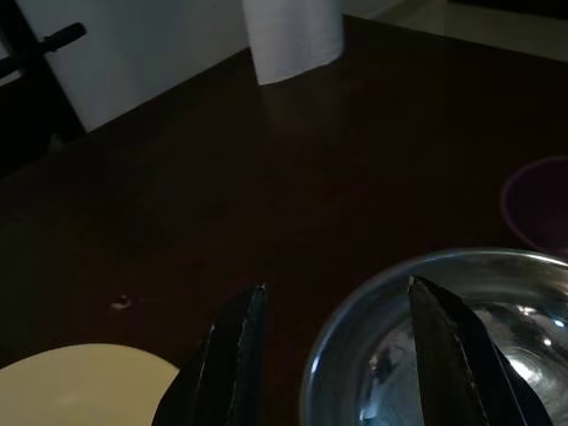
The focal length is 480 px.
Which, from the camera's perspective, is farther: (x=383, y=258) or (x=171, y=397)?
(x=383, y=258)

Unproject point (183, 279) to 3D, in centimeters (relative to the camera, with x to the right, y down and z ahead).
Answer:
(-7.0, 4.7, 33.6)

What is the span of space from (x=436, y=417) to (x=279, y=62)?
1.614 feet

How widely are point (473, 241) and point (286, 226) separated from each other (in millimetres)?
131

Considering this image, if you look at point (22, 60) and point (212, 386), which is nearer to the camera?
point (212, 386)

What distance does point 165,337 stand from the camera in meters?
0.300

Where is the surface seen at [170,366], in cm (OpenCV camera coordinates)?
(-6.0, 8.2, 25.1)

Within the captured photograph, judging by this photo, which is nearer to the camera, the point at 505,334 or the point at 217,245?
the point at 505,334

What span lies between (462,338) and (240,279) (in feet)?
0.837

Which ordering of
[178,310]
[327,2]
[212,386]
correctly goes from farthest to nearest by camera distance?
1. [327,2]
2. [178,310]
3. [212,386]

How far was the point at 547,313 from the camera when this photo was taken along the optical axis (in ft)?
0.738

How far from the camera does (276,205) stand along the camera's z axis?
37.8 centimetres

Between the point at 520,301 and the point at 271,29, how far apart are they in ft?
1.310

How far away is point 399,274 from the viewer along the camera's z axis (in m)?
0.243

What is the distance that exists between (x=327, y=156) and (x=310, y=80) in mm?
140

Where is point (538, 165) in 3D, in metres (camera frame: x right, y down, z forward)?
(0.154, -0.029, 0.285)

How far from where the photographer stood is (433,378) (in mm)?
86

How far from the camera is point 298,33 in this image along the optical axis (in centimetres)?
52.2

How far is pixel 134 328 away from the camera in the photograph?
0.310 metres

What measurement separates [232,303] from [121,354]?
0.201 m

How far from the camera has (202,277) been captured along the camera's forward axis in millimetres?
333

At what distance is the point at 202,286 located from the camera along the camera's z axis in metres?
0.327

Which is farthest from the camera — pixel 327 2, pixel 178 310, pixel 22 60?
pixel 22 60
